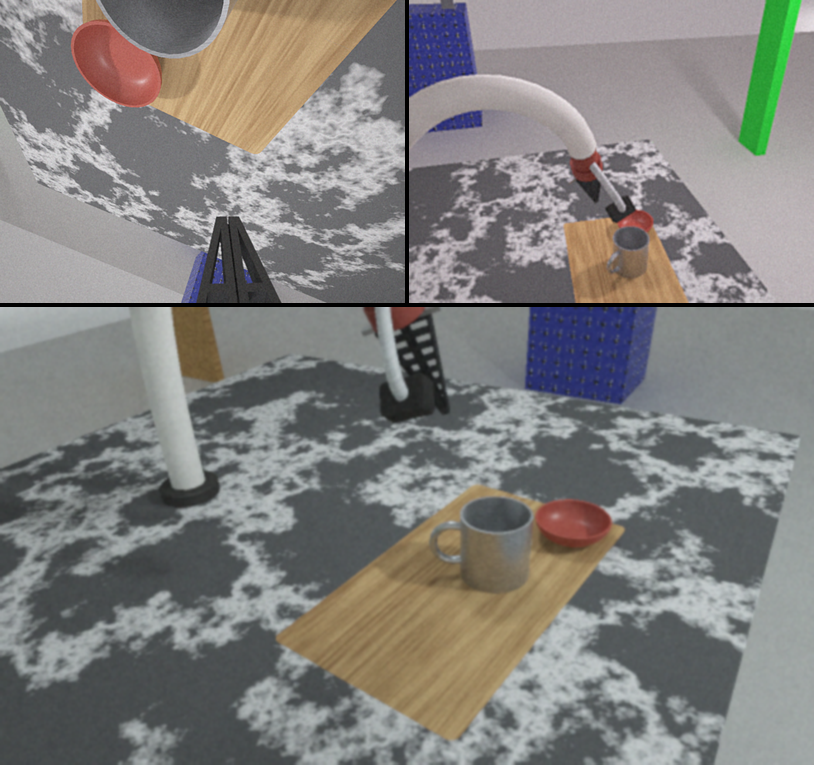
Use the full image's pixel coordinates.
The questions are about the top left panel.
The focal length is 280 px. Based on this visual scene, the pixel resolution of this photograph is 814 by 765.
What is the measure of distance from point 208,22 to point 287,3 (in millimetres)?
67

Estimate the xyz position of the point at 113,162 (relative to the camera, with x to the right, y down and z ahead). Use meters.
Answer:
(-0.155, 0.019, 0.481)

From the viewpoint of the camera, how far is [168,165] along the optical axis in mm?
434

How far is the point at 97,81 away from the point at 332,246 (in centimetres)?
44.4

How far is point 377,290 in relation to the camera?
54.1 centimetres

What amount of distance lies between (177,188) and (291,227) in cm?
20.3

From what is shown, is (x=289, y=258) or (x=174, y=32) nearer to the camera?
(x=174, y=32)

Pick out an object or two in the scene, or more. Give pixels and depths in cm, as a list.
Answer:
- bowl (115,65): 30.7 cm

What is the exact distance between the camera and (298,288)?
667mm

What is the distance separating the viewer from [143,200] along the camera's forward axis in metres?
0.56

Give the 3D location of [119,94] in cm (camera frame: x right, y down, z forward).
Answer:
(-9.5, -6.5, 31.8)

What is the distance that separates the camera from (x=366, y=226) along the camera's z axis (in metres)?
0.40

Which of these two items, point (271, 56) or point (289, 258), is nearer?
point (271, 56)

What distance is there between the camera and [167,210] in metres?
0.56

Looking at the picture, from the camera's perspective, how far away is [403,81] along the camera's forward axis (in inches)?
9.04

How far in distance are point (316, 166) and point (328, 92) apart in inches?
4.29

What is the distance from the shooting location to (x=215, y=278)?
222.1 centimetres

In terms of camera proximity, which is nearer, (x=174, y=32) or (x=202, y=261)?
(x=174, y=32)
